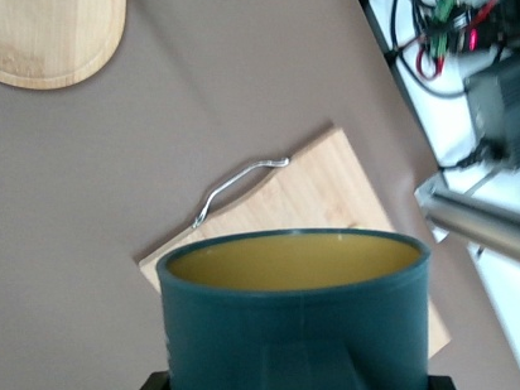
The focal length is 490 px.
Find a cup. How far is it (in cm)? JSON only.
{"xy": [290, 345], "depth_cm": 10.3}
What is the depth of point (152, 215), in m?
0.46
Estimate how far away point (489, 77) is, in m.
0.54
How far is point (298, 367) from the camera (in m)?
0.10
